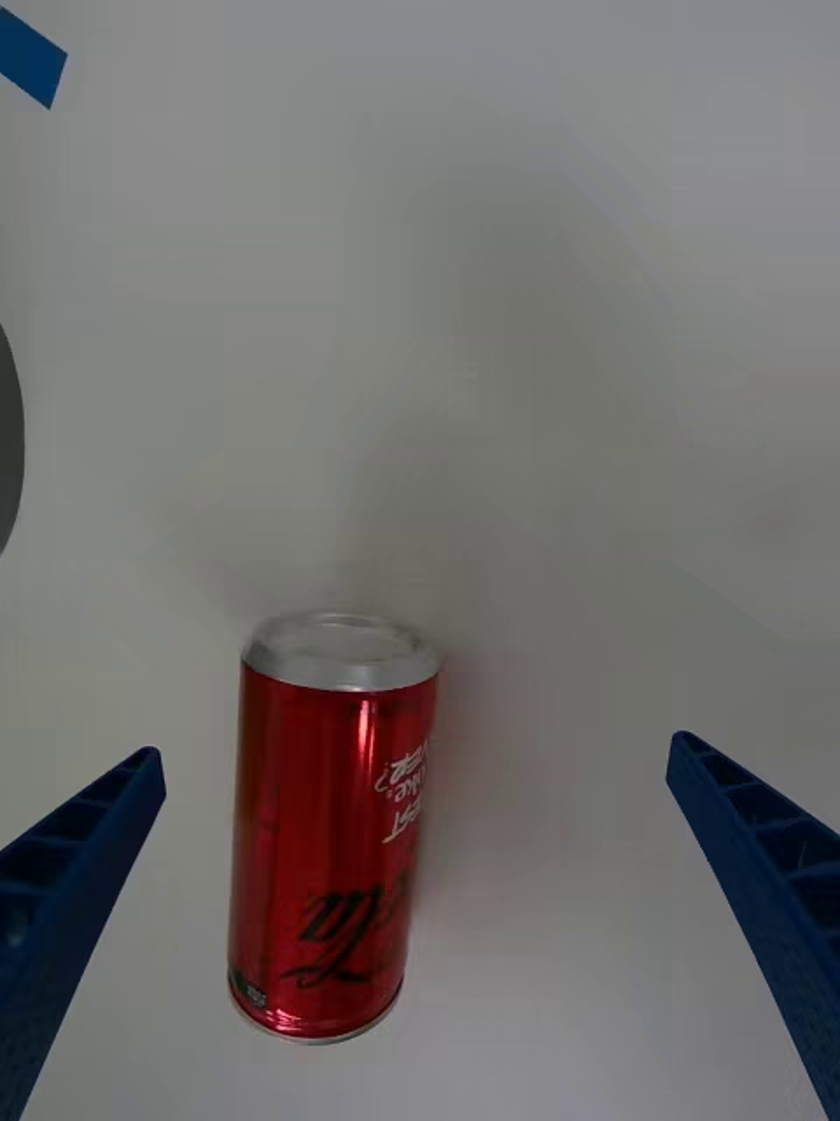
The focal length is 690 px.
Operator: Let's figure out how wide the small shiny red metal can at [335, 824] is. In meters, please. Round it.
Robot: 0.05 m
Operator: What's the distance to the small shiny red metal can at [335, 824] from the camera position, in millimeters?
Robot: 167 mm
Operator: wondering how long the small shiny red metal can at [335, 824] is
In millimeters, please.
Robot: 114 mm
